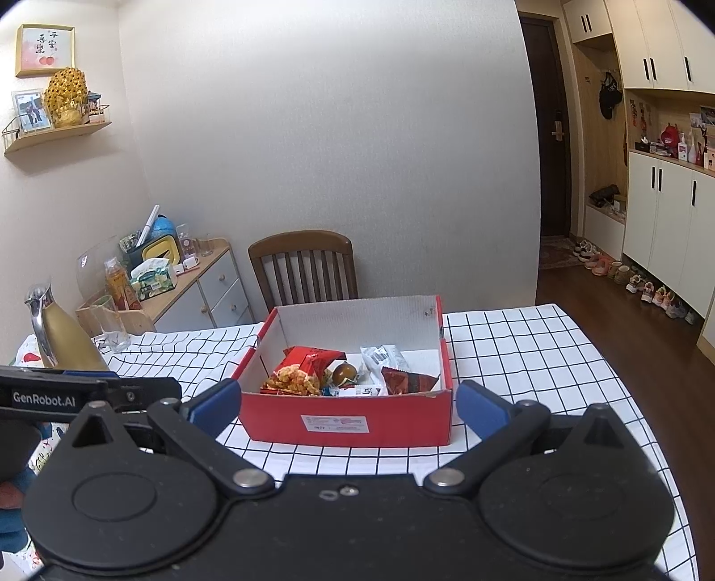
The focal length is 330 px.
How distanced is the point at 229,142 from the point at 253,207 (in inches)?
11.11

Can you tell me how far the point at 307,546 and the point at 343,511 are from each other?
1.0cm

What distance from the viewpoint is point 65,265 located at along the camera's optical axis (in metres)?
0.774

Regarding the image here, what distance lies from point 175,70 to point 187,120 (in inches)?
9.64

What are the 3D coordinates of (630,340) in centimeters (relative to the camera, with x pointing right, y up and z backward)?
(161.0, -20.9, -139.9)

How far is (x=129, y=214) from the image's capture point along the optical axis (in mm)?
1107

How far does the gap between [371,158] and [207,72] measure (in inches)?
29.26

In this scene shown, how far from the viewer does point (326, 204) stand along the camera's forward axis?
1.213 meters

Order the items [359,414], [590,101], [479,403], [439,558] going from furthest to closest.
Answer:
1. [590,101]
2. [359,414]
3. [479,403]
4. [439,558]

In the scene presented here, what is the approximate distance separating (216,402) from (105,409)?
0.131 ft

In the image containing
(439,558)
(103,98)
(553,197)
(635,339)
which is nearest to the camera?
(439,558)

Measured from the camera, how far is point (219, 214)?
1.254 metres

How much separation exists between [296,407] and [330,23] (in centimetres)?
121.8

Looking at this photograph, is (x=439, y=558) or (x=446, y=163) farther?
(x=446, y=163)

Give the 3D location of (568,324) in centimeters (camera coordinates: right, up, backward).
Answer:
(41.6, -3.9, -53.9)

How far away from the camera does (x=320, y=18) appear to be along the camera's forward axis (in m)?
0.855

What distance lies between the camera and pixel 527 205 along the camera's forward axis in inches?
44.91

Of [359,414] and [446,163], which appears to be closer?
[359,414]

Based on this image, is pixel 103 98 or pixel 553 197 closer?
pixel 103 98

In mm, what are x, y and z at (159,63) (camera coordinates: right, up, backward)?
(-786, 991, -927)

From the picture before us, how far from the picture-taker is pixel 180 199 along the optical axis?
1.227 meters

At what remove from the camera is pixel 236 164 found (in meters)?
1.152

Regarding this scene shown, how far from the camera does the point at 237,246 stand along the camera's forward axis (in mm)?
1322
